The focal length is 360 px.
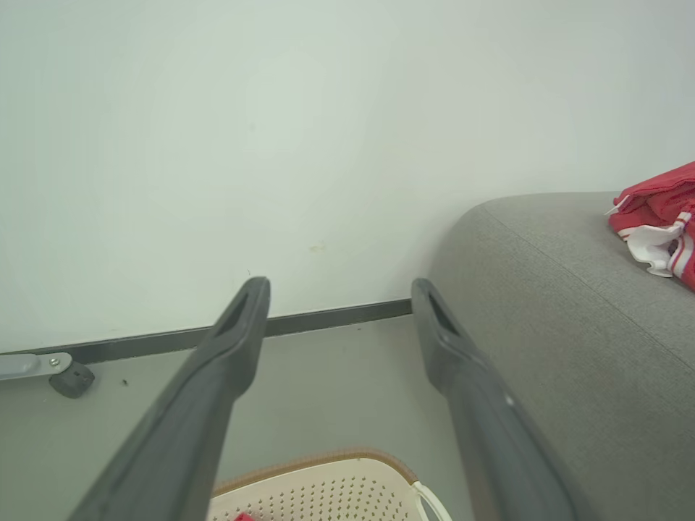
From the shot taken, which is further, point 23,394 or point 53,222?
point 23,394

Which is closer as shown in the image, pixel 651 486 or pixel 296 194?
pixel 651 486

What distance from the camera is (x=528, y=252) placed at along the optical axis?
536 mm

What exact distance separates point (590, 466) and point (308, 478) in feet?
1.165

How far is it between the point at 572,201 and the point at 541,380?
1.089 feet

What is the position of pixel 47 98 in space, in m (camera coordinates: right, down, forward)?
(-0.366, -0.199, 0.411)

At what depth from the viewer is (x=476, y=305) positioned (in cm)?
60.9

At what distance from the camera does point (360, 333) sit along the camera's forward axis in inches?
31.23

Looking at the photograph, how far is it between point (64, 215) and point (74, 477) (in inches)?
14.94

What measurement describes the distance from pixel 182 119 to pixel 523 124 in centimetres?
58.1

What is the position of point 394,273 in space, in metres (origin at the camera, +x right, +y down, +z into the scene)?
(0.104, 0.030, 0.776)

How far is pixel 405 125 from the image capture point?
1.933 feet

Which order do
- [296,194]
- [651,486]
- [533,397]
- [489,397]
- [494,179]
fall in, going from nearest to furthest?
[489,397] → [651,486] → [533,397] → [296,194] → [494,179]

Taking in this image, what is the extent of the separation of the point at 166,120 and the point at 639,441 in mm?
699

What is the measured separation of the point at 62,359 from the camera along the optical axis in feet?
1.813

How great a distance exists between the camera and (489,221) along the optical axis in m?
0.612

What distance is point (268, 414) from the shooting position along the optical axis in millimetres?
595

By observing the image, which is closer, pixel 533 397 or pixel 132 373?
pixel 533 397

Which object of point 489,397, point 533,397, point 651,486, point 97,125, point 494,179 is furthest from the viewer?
point 494,179

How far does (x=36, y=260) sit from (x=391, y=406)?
2.072 feet

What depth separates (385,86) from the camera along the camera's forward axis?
1.784 feet

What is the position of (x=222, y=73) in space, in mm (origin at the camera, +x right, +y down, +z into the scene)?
(-164, -247, 465)

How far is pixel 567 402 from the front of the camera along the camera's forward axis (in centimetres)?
45.5
